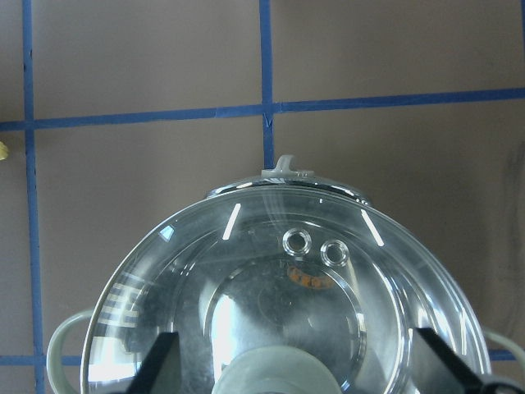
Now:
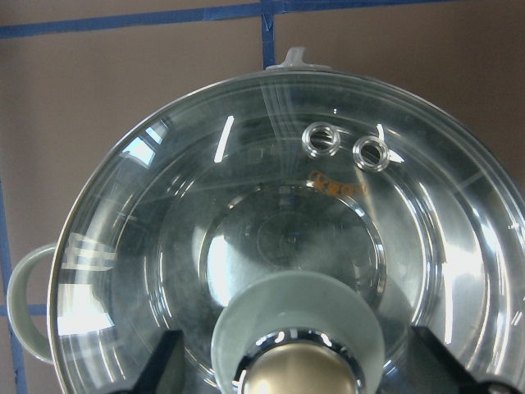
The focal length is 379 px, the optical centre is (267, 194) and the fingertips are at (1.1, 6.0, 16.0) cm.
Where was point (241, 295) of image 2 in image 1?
[233, 363]
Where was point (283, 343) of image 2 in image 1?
out of view
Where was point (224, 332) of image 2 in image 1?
[220, 392]
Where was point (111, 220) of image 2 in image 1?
[139, 286]
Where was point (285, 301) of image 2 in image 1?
[269, 370]
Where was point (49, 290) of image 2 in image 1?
[86, 340]
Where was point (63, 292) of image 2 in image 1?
[95, 344]
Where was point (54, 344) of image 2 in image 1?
[84, 388]
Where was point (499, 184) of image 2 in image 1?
[440, 274]
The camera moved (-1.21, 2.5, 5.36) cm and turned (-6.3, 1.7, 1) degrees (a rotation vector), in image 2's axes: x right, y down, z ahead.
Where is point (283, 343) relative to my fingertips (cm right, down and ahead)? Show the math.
Match in image 1: out of view, so can't triangulate
Estimated depth ≈ 12.6 cm
Right of the camera = (x − centre x) × depth / focal length = (283 − 267) × 12.6 / 379 = 0.5 cm
Down from the camera = (y − centre y) × depth / focal length = (343 − 194) × 12.6 / 379 = 5.0 cm
Offset = (right, down, depth) − fingertips = (0.5, 5.0, 12.6) − (1.1, 6.0, 16.0) = (-0.6, -1.0, -3.4) cm
Between the fingers? maybe
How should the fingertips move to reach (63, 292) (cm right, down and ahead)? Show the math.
Match in image 1: (95, 344)
Lens distortion: small
Without the rotation = (95, 344) rotated by (6.3, -1.7, -1) degrees = (90, 302)
Shift in x = 90 − 63 = 27 px
Pixels from centre = 90 − 267 = -177 px
Depth = (focal length × move right − pixels from centre × move ahead) / shift = (379 × (-1.21) − (-177) × 5.36) / 27 = (-458.59 − (-948.72)) / 27 = 490.13 / 27 = 18.2 cm
Right of the camera = (x − centre x) × depth / focal length = (63 − 267) × 18.2 / 379 = -9.8 cm
Down from the camera = (y − centre y) × depth / focal length = (292 − 194) × 18.2 / 379 = 4.7 cm
Offset = (right, down, depth) − fingertips = (-9.8, 4.7, 18.2) − (1.1, 6.0, 16.0) = (-10.9, -1.3, 2.2) cm
Between the fingers? no
